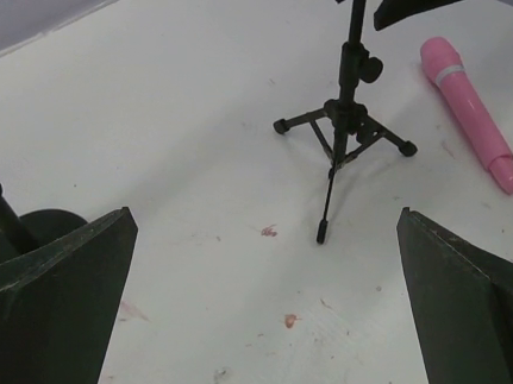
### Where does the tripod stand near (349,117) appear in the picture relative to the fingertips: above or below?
above

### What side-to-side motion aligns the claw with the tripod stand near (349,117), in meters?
right: 0.066 m

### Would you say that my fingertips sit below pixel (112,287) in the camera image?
no

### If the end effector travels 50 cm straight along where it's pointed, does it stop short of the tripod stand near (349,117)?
no

